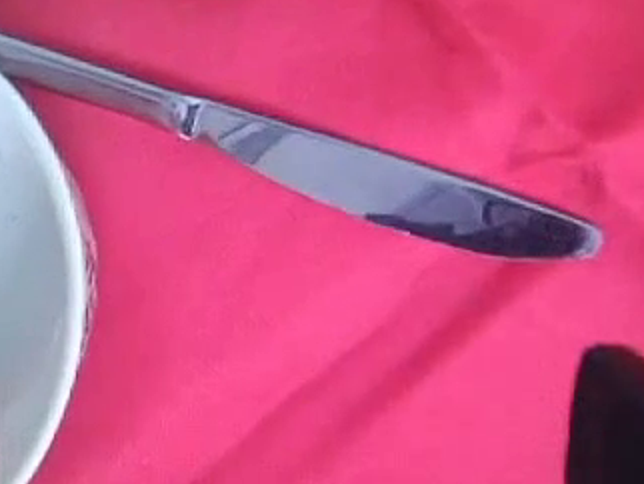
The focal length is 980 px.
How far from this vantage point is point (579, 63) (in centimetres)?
22.5

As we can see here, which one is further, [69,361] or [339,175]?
[339,175]

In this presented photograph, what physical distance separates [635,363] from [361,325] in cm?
12.7

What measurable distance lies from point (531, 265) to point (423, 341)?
0.03 meters

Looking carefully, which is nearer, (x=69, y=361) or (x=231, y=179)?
(x=69, y=361)

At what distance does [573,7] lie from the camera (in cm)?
22.5

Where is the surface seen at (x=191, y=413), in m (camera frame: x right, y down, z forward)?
(-0.033, 0.042, 0.249)

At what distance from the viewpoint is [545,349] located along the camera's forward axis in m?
0.23

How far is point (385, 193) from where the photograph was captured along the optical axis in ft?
0.77

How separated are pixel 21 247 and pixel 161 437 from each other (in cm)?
6.0

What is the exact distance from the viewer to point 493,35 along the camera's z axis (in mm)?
229

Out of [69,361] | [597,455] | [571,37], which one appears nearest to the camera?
[597,455]

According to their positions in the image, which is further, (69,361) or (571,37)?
(571,37)

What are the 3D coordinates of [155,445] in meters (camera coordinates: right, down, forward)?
(-0.042, 0.050, 0.252)

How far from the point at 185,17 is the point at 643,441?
0.18 metres

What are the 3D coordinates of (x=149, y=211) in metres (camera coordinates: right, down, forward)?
(-0.044, -0.008, 0.251)

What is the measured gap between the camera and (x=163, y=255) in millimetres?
250

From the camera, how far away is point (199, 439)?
249mm

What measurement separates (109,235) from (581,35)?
0.414 ft

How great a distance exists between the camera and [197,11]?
9.70 inches

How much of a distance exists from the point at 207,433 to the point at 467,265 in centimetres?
7.6

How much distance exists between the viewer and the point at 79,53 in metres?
0.25

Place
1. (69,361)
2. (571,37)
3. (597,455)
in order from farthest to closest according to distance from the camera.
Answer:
(571,37) → (69,361) → (597,455)
